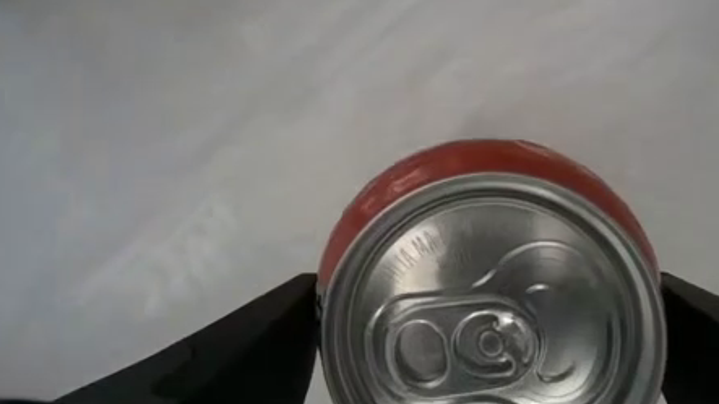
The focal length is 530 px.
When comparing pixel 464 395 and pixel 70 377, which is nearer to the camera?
pixel 464 395

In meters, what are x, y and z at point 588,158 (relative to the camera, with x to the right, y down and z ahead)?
(0.089, -0.017, 0.195)

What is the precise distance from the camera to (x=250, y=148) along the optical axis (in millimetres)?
228

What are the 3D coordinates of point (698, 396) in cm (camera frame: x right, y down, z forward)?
(5.4, 3.1, 7.7)

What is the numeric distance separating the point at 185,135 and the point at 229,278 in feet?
0.210

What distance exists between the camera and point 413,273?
9.0 centimetres

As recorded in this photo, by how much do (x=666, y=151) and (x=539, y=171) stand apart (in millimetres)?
136

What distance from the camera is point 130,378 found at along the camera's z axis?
67 millimetres

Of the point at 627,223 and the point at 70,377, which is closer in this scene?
the point at 627,223

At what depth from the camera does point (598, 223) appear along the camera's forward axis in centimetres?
8.2

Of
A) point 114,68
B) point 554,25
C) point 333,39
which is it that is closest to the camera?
point 554,25

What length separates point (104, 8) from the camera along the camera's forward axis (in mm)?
237

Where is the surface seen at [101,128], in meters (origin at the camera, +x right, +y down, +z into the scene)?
(-0.111, -0.032, 0.244)

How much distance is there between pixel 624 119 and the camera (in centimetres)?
19.0

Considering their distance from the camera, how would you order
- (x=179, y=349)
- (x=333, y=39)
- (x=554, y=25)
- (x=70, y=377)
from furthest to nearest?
(x=70, y=377)
(x=333, y=39)
(x=554, y=25)
(x=179, y=349)

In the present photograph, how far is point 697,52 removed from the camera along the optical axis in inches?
7.14

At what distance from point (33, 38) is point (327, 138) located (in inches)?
5.45

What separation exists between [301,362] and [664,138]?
16.5 centimetres

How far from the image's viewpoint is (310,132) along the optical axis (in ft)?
0.725

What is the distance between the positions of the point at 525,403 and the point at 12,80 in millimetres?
259

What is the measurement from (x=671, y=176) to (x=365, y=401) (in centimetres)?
15.8

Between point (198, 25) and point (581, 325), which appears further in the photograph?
point (198, 25)

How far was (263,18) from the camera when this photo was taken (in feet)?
0.723
